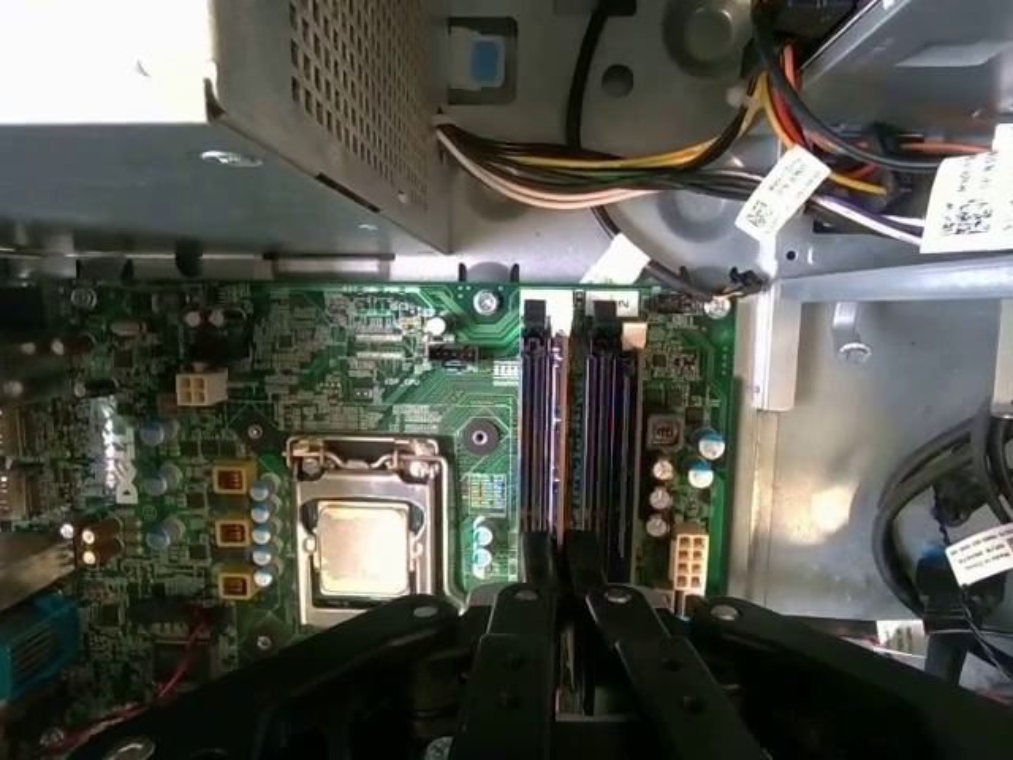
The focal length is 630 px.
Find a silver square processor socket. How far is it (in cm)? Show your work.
Pixel: (364, 537)
Edges: (363, 502), (363, 596)
Size in the image = 596 − 502 = 94 px
Actual size ≈ 3.2 cm
Distance from the camera = focal length × actual size ÷ size in the image = 630 × 3.2 ÷ 94 = 21.4 cm
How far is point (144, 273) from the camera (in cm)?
20.6
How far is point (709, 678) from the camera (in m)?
0.086
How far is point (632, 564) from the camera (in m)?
0.200
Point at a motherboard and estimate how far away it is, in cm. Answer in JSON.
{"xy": [247, 463], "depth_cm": 20.6}
